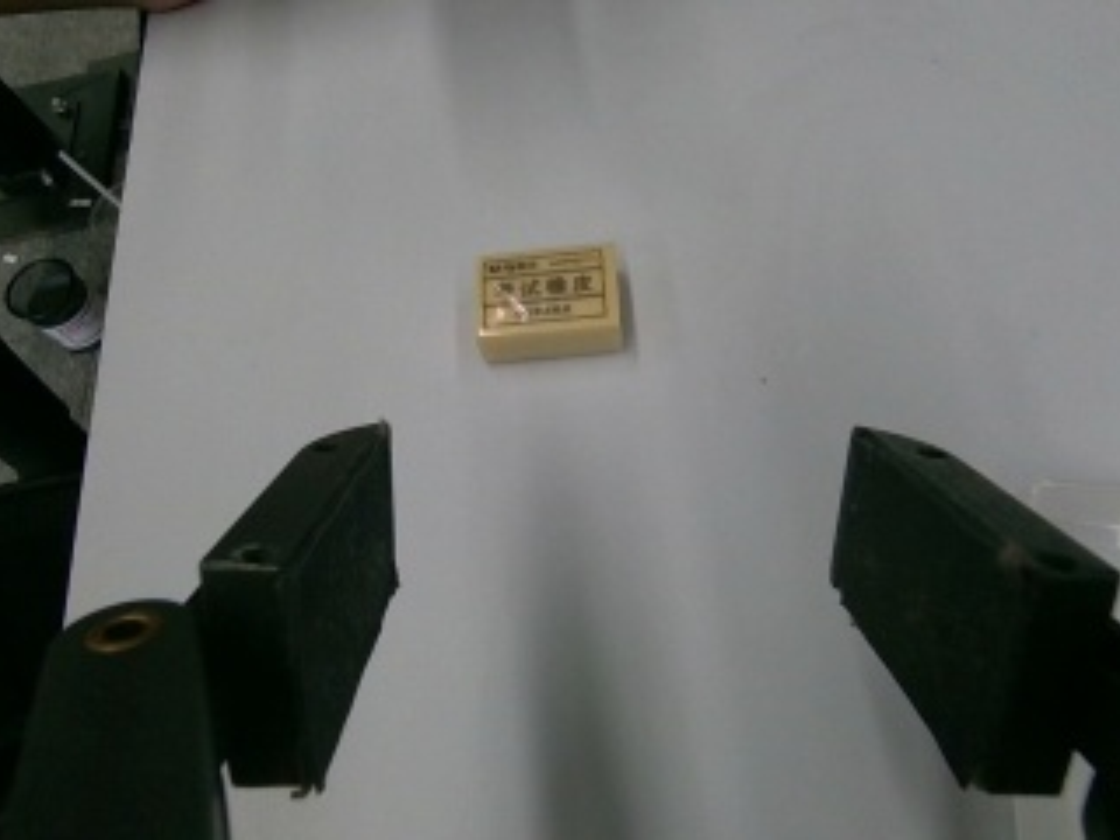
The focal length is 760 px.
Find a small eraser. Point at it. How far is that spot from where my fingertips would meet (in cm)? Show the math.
Where the fingertips would meet: at (601, 464), depth ≈ 11.2 cm
Small eraser: at (544, 288), depth ≈ 17.1 cm
Ahead = object depth − fingertip depth = 17.1 − 11.2 = 5.9 cm
Right of the fingertips ≈ -0.8 cm
Down from the fingertips ≈ -3.6 cm
Distance = √(ahead² + right² + down²) = √(5.9² + (-0.8)² + (-3.6)²) = 7.0 cm
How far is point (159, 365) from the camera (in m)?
0.191
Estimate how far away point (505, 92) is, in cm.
21.3
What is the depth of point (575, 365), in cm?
17.6
